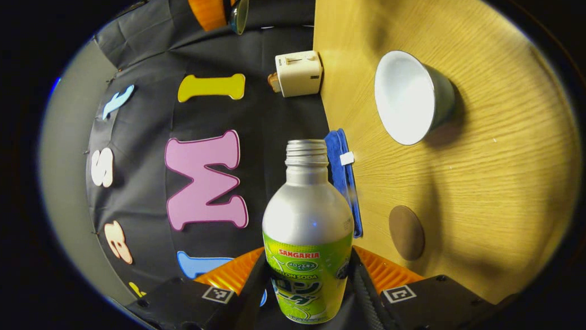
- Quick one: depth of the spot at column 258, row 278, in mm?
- 90 millimetres
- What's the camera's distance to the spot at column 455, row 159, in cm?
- 10.8 centimetres
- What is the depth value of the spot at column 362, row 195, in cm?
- 38.8 centimetres
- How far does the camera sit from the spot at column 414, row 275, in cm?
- 6.7 centimetres
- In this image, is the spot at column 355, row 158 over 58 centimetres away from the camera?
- no
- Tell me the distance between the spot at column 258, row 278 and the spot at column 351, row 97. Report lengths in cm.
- 40.8 centimetres
